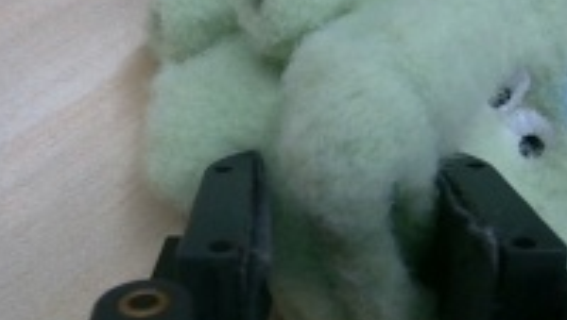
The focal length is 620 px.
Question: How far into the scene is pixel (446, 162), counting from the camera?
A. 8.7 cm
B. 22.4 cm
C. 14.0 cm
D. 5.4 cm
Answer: A.

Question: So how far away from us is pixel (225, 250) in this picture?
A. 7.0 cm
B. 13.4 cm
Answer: A.

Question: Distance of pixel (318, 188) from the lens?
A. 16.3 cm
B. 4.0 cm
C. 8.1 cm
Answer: C.

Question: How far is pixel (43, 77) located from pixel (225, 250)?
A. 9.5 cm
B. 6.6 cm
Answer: B.

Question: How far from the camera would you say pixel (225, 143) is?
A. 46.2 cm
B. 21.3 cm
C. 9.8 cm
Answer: C.

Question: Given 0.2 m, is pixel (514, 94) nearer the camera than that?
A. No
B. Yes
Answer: B.

